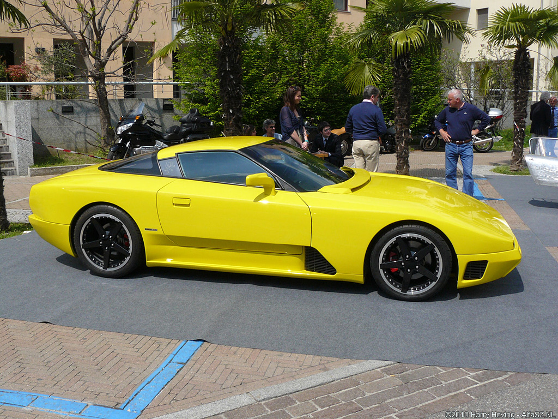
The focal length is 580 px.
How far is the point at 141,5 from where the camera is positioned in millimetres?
20078

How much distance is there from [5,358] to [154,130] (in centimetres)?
993

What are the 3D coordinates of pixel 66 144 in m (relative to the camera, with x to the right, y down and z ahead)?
(-5.50, -1.67, 14.92)

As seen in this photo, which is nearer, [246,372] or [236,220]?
[246,372]

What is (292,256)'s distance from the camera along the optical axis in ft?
16.7

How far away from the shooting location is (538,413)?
324 centimetres

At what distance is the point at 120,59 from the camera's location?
20.8 metres

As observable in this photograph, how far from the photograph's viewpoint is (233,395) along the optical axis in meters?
3.50

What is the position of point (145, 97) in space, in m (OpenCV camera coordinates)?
(-3.83, -3.19, 16.47)

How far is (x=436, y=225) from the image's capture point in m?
4.74

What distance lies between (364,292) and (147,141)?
9.11m

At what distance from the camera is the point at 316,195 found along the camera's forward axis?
5.06 metres

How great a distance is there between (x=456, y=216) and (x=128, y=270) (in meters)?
3.07

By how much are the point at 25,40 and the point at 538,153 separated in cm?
1680

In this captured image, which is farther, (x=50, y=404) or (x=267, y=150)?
(x=267, y=150)

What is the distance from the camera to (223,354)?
4035 mm

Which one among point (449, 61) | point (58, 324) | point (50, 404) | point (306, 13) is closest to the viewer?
point (50, 404)

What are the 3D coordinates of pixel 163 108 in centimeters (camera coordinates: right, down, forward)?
(-330, -290, 1650)

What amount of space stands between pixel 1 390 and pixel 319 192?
2.89 meters

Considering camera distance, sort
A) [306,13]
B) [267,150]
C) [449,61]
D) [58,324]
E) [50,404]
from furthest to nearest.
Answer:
[449,61], [306,13], [267,150], [58,324], [50,404]

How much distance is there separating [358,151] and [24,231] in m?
5.00

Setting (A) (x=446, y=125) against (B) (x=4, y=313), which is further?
(A) (x=446, y=125)

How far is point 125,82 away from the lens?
49.8 feet
